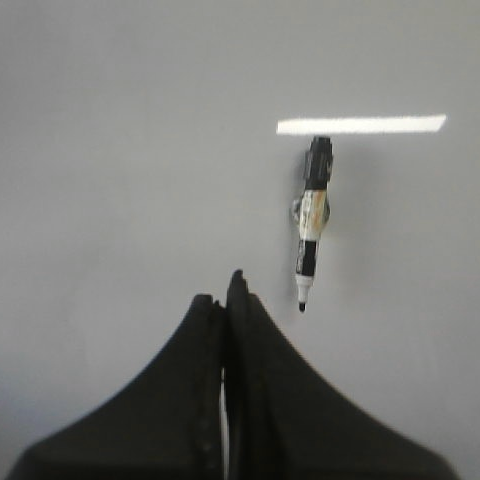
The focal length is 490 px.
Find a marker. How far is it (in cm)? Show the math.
Location: (319, 159)
Endpoints: (301, 311), (323, 137)
Apparent size = sqrt((323 - 301)^2 + (311 - 137)^2) = 175 px
Actual size: about 13.3 cm
Distance = focal length * actual size / apparent size = 490 * 13.3 / 175 = 37.2 cm
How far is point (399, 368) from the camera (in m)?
0.408
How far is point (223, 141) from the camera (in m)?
0.388
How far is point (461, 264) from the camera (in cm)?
39.5
